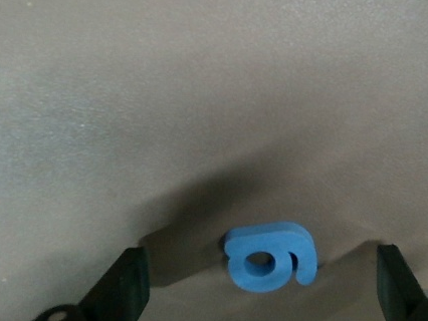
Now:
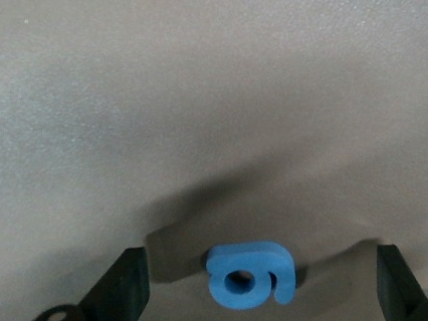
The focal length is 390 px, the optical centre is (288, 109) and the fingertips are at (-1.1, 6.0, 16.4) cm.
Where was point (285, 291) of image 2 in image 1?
[307, 271]
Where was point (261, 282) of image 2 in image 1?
[282, 263]
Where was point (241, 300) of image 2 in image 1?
[262, 282]
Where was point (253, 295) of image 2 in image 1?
[274, 276]
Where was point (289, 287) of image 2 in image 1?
[311, 267]
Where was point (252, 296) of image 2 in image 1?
[273, 277]
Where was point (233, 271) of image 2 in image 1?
[253, 253]
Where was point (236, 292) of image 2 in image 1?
[257, 274]
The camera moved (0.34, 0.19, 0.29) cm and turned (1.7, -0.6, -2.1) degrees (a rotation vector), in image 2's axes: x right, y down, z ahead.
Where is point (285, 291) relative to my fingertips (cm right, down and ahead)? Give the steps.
Match in image 1: (307, 271)
Lens distortion: too large to triangulate
Depth by eye: about 14.7 cm
Right of the camera = (x - centre x) * depth / focal length = (285 - 288) * 14.7 / 390 = -0.1 cm
Down from the camera = (y - centre y) * depth / focal length = (291 - 109) * 14.7 / 390 = 6.9 cm
Offset = (right, down, depth) - fingertips = (-0.1, 6.9, 14.7) - (-1.1, 6.0, 16.4) = (1.0, 0.9, -1.7) cm
Between the fingers? yes
